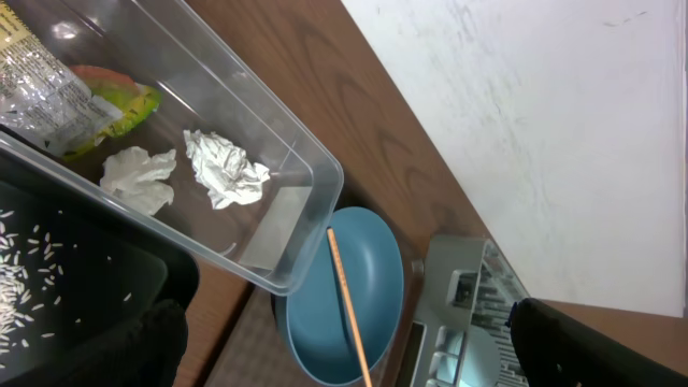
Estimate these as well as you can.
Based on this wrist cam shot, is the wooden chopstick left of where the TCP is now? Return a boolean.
true

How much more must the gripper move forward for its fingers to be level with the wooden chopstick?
approx. 288 mm

